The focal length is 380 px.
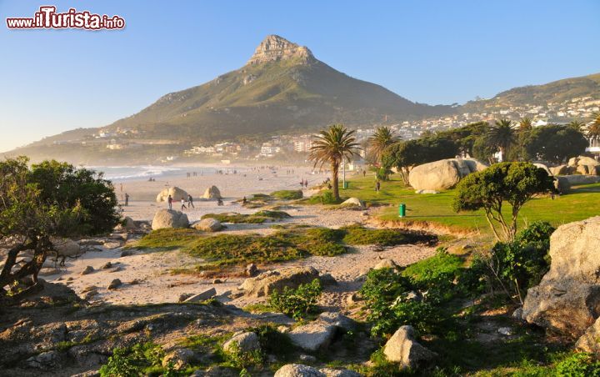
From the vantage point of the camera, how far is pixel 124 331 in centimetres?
1100

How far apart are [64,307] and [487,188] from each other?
16.2 metres

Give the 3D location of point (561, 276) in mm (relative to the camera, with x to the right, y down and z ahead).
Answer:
(7031, 2366, 10172)

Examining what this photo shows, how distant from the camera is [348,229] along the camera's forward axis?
32.1 metres

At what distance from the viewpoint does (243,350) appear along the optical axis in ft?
30.6

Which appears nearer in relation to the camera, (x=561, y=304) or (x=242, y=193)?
(x=561, y=304)

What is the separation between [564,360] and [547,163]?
82510mm

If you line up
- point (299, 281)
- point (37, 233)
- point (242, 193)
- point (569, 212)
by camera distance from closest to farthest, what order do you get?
point (37, 233), point (299, 281), point (569, 212), point (242, 193)

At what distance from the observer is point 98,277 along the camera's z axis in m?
23.1

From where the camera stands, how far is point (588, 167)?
164 feet

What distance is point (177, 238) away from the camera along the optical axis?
31.6m

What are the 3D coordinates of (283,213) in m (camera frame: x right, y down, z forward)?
(-1.82, 2.76, 42.38)

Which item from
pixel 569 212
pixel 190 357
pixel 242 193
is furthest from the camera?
pixel 242 193

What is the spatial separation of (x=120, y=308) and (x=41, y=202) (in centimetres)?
416

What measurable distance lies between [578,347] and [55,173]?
52.6 ft

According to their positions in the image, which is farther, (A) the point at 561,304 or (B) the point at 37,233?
(B) the point at 37,233

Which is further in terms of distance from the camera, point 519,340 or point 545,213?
point 545,213

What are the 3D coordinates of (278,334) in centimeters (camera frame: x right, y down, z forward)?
(-57, 392, 1014)

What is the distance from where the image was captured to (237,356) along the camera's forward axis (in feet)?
30.0

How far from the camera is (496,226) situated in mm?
24391

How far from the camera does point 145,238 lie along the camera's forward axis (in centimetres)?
3244

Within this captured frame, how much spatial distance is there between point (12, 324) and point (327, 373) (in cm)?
937

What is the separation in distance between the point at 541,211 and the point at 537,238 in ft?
53.7
